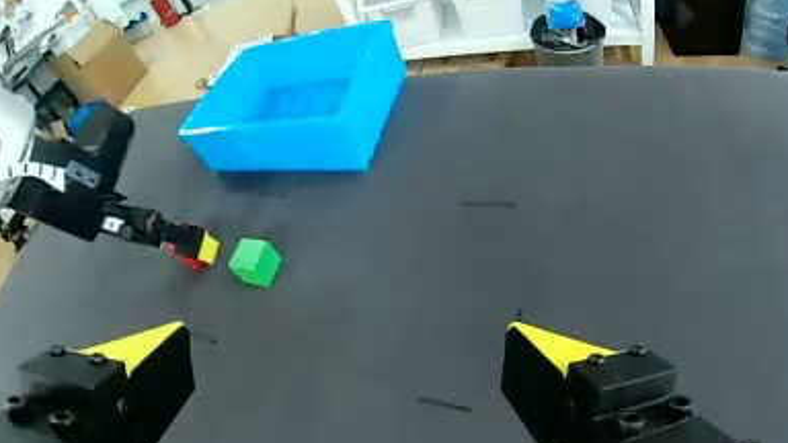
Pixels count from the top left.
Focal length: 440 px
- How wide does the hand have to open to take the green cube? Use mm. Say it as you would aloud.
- Forty-three millimetres.
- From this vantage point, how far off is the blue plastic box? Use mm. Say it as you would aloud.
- Five hundred forty-two millimetres.
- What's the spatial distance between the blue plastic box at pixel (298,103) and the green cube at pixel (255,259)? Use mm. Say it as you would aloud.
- Two hundred fifty millimetres.
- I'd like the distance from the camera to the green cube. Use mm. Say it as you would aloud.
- Three hundred fifty-three millimetres.
